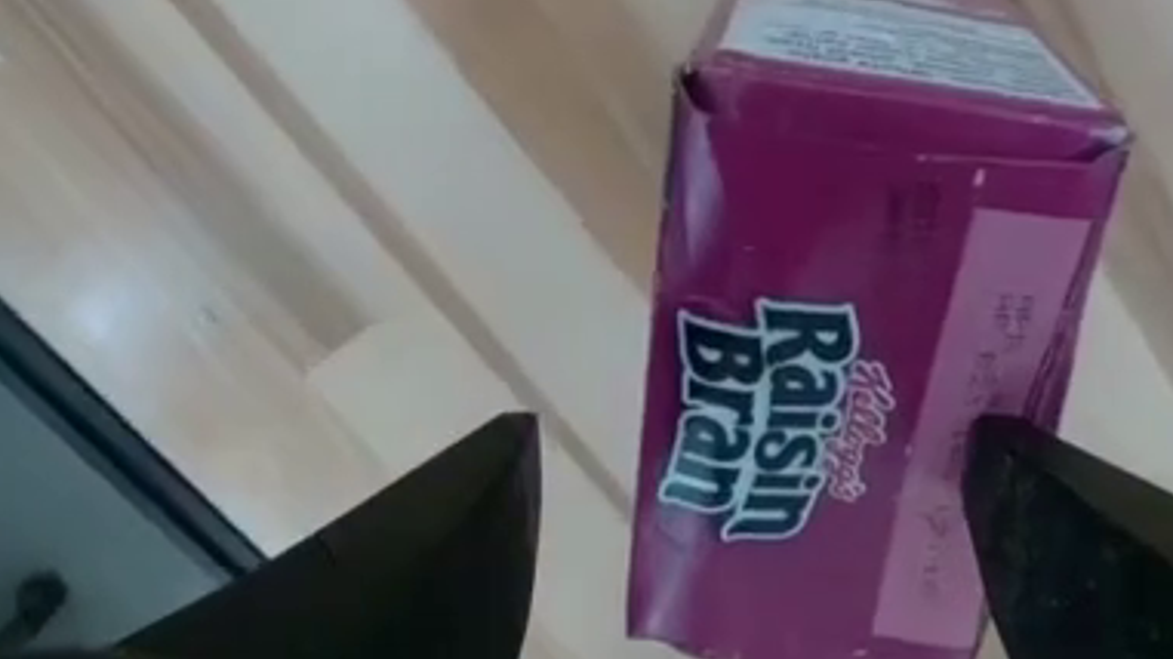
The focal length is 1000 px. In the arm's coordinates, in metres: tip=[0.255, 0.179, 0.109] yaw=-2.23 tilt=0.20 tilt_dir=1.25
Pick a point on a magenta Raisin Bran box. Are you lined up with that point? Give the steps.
Magenta Raisin Bran box: pixel (857, 346)
Going straight down, the gripper lands at: (763, 456)
Offset right in the image ~ 0.010 m
Offset up in the image ~ 0.014 m
Image right, in the arm's axes = (cos(yaw), sin(yaw)) = (cos(-2.23), sin(-2.23)) = (-0.612, -0.790)
Image up, in the arm's axes = (-sin(yaw), cos(yaw)) = (0.790, -0.612)
Move = offset right * image right + offset up * image up = 0.010 * (-0.612, -0.790) + 0.014 * (0.790, -0.612) = (0.005, -0.016) m
New position = tip + move = (0.255, 0.179) + (0.005, -0.016) = (0.260, 0.163) m
Distance to move = sqrt(0.005**2 + (-0.016)**2) = 0.017 m
Lined up (within 0.02 m)? 0.017 < 0.02, so yes
